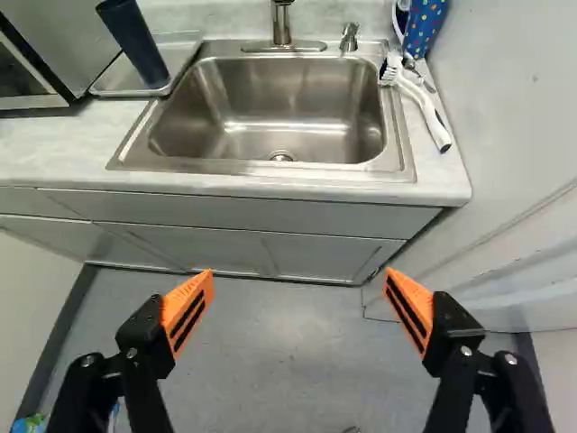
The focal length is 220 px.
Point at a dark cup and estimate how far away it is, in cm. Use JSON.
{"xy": [121, 15], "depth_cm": 44.4}
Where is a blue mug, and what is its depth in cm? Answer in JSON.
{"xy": [427, 13], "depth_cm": 48.5}
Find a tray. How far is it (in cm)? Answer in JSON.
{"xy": [119, 81], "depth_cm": 60.1}
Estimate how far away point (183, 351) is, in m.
1.043
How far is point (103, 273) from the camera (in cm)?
122.4
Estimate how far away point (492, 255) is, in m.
0.333
